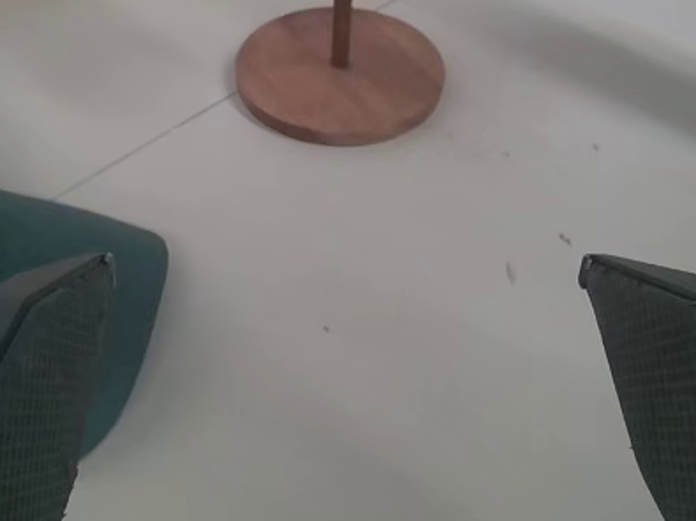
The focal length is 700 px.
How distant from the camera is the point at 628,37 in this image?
1.627 ft

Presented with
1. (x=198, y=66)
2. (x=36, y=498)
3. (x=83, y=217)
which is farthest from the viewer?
(x=198, y=66)

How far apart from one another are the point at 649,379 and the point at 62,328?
0.07m

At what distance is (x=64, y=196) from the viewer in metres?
0.38

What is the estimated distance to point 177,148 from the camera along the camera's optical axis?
407 millimetres

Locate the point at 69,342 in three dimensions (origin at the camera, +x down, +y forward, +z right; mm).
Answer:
(10, 84, -34)

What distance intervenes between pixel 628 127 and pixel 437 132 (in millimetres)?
116

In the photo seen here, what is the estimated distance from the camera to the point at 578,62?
0.48 metres

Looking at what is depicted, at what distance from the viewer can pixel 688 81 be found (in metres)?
0.47

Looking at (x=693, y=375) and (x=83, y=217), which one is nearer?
(x=693, y=375)

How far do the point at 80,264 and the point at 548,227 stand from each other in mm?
322

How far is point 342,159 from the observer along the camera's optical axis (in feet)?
1.34

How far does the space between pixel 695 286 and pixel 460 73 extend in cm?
40.3

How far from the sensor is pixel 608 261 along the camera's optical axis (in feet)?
0.33

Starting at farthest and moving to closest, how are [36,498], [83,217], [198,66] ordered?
[198,66] > [83,217] > [36,498]

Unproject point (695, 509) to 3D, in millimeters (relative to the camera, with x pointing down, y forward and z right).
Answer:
(28, 82, 38)

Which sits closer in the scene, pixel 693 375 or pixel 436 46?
pixel 693 375

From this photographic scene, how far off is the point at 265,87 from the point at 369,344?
19.4 cm

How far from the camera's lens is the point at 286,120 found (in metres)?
0.41

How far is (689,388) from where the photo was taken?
0.08m

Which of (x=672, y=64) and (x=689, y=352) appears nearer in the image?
(x=689, y=352)

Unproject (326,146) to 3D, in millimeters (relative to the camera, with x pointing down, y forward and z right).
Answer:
(-68, 415, -13)
